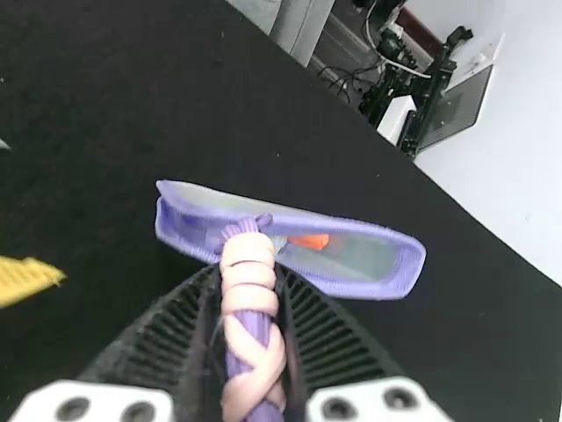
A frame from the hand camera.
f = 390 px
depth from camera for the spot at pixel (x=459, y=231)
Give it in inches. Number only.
19.1
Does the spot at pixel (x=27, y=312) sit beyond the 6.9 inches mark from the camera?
Yep.
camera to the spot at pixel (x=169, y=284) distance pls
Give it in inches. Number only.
13.2
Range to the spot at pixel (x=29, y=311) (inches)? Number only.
11.5
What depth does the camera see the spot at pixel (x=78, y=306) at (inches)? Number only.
12.0
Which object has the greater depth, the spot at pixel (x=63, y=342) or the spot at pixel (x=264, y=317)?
spot at pixel (x=63, y=342)
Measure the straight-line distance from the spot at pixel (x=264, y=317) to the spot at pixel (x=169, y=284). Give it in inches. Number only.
9.5
